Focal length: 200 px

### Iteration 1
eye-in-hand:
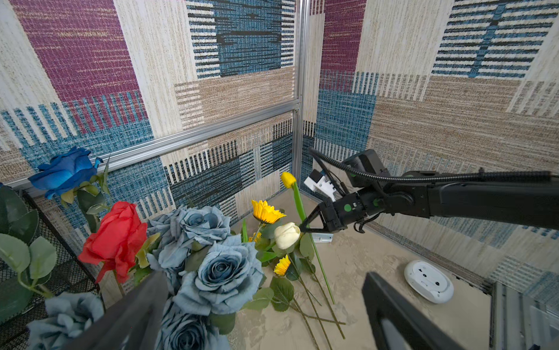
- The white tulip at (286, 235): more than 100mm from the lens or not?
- yes
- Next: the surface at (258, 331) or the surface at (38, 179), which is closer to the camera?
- the surface at (38, 179)

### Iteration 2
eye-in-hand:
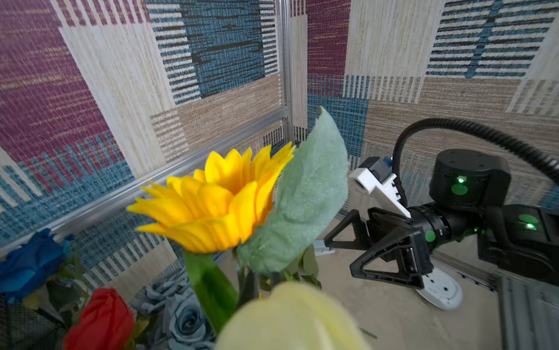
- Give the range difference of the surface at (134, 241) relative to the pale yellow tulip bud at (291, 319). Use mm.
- 406mm
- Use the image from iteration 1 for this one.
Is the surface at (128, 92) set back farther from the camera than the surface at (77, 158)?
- yes
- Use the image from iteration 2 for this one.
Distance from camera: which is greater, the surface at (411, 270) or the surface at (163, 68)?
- the surface at (163, 68)
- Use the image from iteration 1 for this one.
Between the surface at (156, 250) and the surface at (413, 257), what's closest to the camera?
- the surface at (156, 250)
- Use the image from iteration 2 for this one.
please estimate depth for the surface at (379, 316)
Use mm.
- 544mm
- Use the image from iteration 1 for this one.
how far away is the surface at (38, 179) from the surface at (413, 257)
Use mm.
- 888mm
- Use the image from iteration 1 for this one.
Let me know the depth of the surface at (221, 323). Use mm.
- 212mm
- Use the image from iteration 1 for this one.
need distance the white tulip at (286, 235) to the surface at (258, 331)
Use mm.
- 322mm
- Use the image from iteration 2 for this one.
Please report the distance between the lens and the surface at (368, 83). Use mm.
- 570mm
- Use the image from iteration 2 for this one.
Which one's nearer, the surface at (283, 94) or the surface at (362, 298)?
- the surface at (362, 298)
